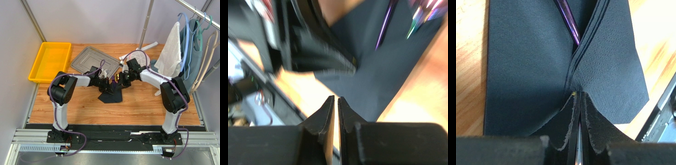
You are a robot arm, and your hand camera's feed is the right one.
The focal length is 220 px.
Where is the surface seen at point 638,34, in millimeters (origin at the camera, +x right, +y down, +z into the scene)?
(67, -45, 197)

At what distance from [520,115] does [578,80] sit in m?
0.045

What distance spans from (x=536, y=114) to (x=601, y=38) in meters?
0.064

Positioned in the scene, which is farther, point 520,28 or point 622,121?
point 622,121

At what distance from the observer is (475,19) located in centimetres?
8.2

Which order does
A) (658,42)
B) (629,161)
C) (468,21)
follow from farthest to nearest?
(658,42)
(468,21)
(629,161)

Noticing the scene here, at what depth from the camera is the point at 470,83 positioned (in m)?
0.091

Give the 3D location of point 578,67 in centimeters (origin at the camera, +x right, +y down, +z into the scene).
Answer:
(0.8, -0.9, 13.8)

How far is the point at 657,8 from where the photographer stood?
0.688 feet

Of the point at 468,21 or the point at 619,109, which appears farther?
the point at 619,109

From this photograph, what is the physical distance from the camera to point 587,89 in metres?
0.156

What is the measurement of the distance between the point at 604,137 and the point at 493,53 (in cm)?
5.6

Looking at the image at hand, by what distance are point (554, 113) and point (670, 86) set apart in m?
0.325

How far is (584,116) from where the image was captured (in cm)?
10.1

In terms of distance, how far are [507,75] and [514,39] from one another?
0.017 m

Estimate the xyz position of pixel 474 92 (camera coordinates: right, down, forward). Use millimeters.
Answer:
(-38, 4, 94)

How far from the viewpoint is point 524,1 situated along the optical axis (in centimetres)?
9.3

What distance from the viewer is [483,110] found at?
101 millimetres

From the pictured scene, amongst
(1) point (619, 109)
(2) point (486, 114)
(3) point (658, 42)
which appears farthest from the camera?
(3) point (658, 42)

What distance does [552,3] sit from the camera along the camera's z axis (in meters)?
0.104

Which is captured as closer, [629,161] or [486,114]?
[629,161]

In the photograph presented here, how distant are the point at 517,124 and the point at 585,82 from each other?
0.055 metres

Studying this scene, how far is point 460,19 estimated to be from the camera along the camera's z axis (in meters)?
0.078
